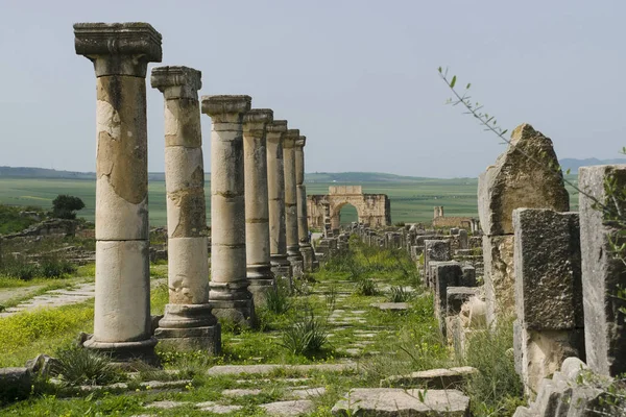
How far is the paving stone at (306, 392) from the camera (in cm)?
821.1
